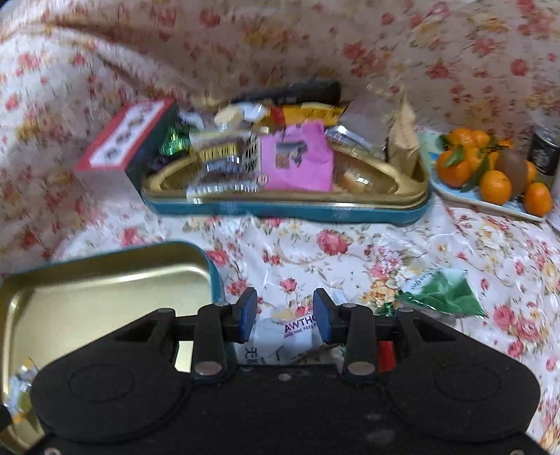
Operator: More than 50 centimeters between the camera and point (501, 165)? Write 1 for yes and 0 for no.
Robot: 0
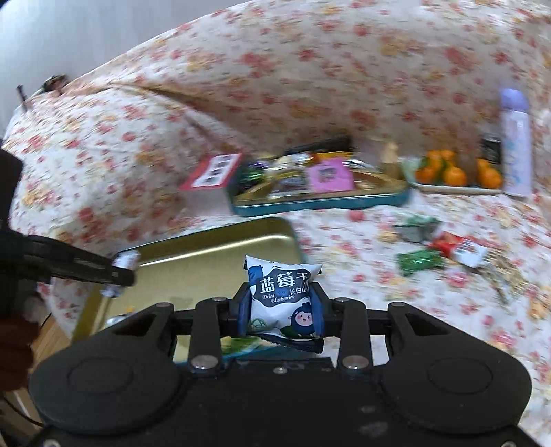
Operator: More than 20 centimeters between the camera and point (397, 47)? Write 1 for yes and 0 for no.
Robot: 1
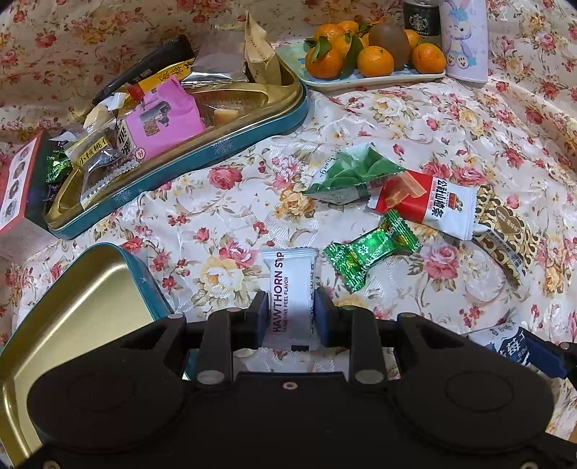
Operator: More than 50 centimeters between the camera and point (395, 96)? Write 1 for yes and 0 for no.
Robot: 0
